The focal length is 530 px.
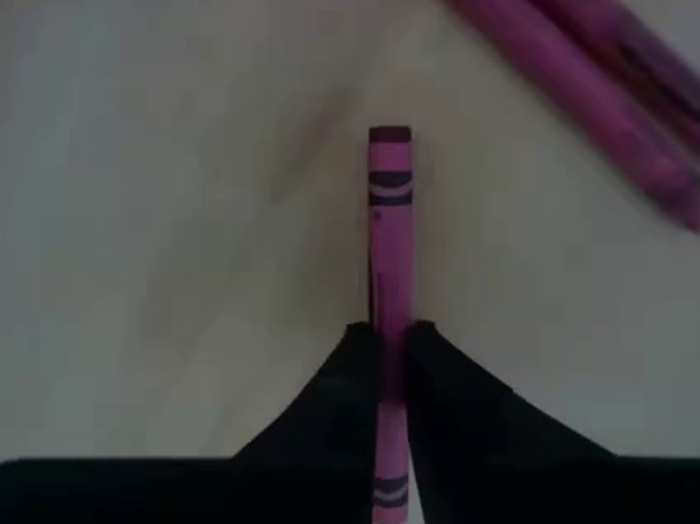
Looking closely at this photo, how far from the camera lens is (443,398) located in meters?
0.074

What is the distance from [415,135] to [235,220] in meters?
0.040

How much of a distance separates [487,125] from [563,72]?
0.052ft

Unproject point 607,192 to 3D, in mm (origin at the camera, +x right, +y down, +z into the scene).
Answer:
(51, -14, 107)

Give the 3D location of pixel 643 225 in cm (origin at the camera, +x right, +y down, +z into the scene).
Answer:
(5.9, -0.7, 10.8)

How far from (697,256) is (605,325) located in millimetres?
23

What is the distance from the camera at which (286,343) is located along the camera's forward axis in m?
0.114

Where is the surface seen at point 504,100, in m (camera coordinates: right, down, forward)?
(0.030, -0.031, 0.103)

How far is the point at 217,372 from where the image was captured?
0.116 metres

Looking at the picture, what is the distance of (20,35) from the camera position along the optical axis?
10.1 cm

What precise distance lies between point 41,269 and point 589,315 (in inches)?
4.56

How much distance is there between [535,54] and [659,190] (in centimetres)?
3.5

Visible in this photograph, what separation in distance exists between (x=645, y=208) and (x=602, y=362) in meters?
0.033

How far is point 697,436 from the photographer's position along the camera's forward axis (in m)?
0.118

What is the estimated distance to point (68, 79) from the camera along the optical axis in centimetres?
10.2

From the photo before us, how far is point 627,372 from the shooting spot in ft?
0.377

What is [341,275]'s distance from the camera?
4.36 inches

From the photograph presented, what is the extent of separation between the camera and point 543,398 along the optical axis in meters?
0.116
